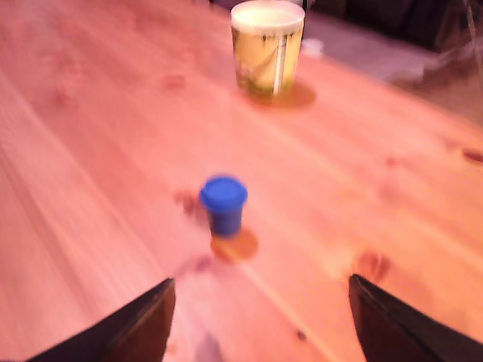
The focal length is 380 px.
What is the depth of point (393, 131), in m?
0.41
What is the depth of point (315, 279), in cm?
27.3
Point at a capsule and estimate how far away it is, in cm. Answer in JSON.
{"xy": [224, 203], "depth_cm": 27.1}
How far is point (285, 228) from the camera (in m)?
0.31
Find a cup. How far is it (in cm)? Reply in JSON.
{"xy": [267, 46], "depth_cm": 41.0}
